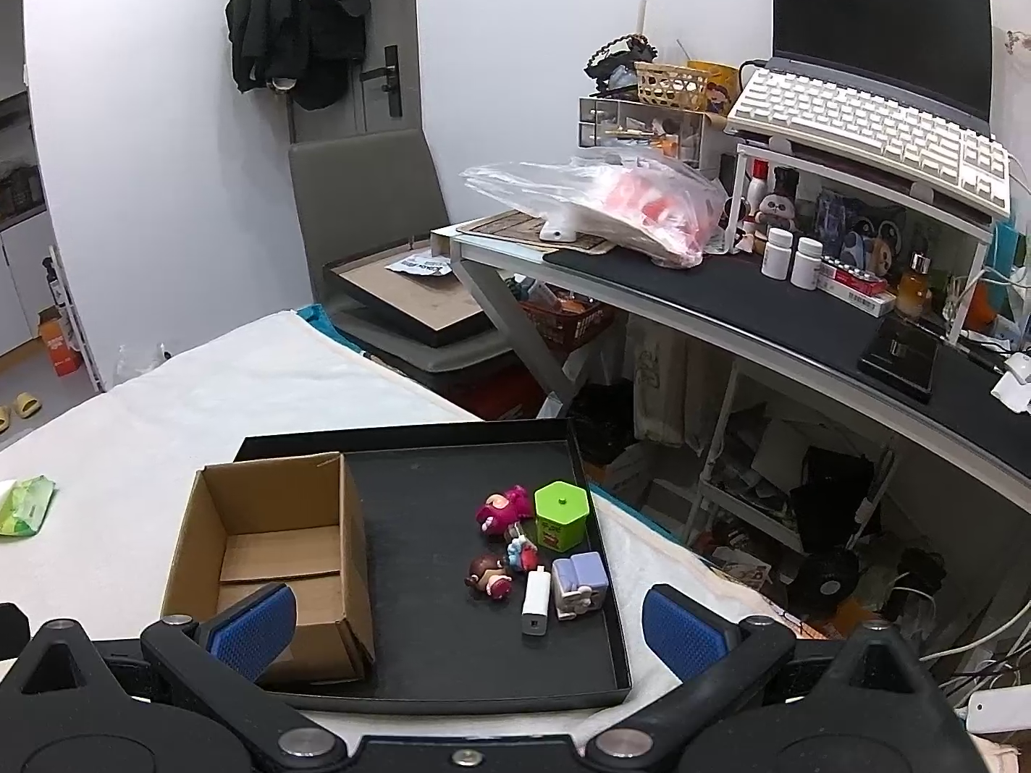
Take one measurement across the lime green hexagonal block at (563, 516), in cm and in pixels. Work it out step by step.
True size ≈ 4.8 cm
Opposite edges: (536, 516), (587, 516)
Apparent size = 587 − 536 = 51 px
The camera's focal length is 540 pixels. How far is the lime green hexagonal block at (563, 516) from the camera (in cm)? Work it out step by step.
Distance = focal length × true size / apparent size = 540 × 4.8 / 51 = 50.8 cm
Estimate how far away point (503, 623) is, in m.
0.458
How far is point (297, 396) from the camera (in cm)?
76.2
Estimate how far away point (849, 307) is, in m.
0.463
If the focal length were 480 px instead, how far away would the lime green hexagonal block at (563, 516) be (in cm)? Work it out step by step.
Distance = focal length × true size / apparent size = 480 × 4.8 / 51 = 45.2 cm
